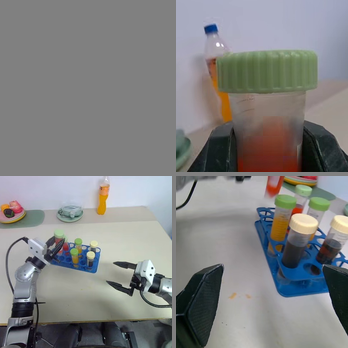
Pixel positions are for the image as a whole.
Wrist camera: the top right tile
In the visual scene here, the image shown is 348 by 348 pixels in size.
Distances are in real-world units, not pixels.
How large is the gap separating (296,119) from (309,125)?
10 mm

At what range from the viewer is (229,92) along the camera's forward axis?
0.076 metres

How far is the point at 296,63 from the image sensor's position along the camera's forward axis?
0.072 m

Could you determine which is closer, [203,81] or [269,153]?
[269,153]

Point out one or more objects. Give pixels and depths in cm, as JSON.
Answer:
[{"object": "red test tube", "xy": [269, 161], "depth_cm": 7.6}]

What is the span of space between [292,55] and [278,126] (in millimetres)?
22

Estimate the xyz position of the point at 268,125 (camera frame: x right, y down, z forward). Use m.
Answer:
(0.002, 0.012, 0.075)

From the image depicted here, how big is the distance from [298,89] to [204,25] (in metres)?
0.592

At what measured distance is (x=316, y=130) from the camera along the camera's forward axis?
0.081 metres

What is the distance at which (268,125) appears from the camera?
7.5cm

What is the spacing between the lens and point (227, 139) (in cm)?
7.5

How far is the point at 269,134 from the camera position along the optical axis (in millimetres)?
75

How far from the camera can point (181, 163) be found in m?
0.435

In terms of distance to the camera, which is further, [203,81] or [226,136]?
[203,81]

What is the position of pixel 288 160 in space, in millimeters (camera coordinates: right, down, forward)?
(9, 24, 77)

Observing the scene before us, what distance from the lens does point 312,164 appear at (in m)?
0.070
